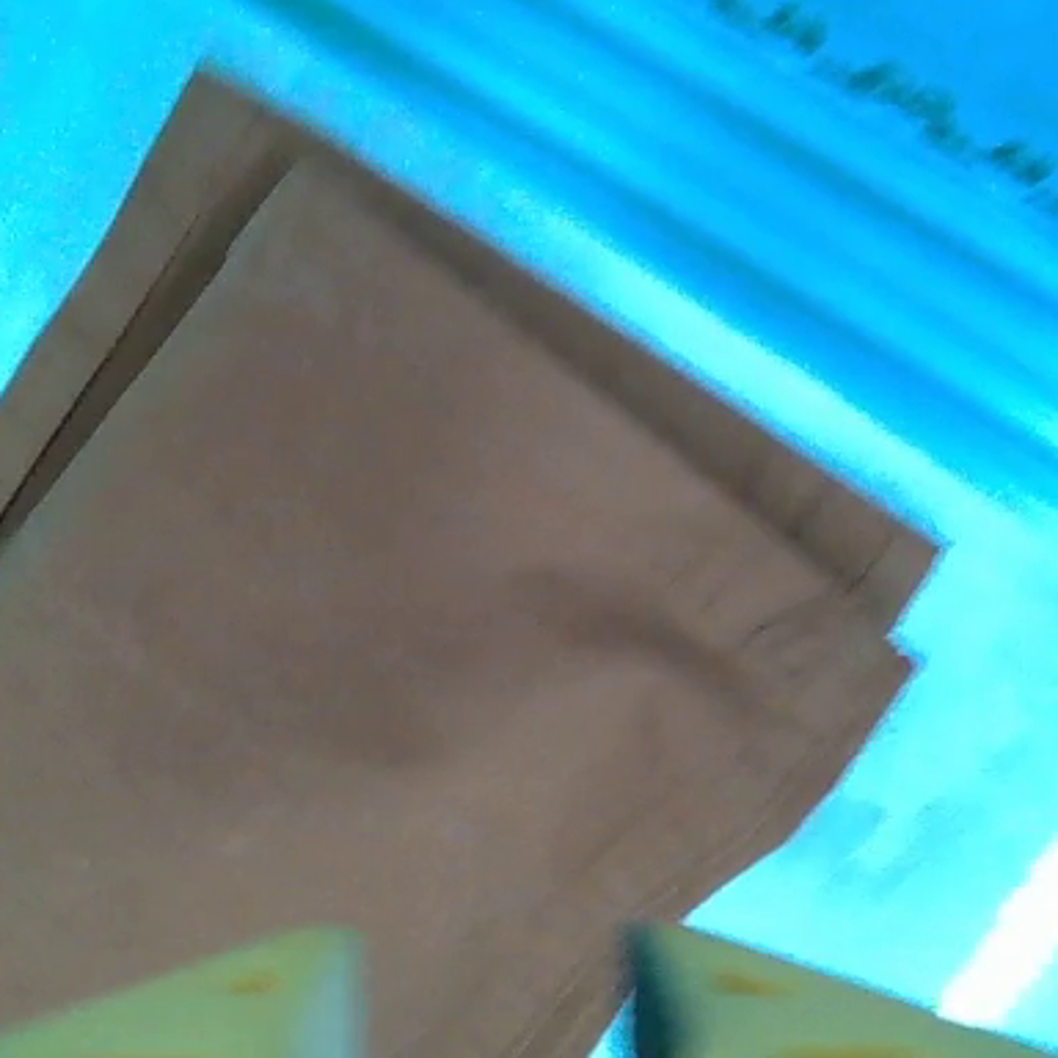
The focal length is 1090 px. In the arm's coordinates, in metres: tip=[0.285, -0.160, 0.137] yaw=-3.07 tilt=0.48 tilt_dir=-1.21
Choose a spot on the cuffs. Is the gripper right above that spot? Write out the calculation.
Cuffs: pixel (822, 585)
Where the gripper would land: (584, 750)
Offset right in the image ≈ 0.046 m
Offset up in the image ≈ 0.033 m
Image right, in the arm's axes = (cos(yaw), sin(yaw)) = (cos(-3.07), sin(-3.07)) = (-0.997, -0.072)
Image up, in the arm's axes = (-sin(yaw), cos(yaw)) = (0.072, -0.997)
Move = offset right × image right + offset up × image up = 0.046 × (-0.997, -0.072) + 0.033 × (0.072, -0.997) = (-0.043, -0.036) m
Goal = tip + move = (0.285, -0.160) + (-0.043, -0.036) = (0.242, -0.196) m
Length of the move = √((-0.043)² + (-0.036)²) = 0.056 m
Lined up (within 0.02 m)? 0.056 ≥ 0.02, so no
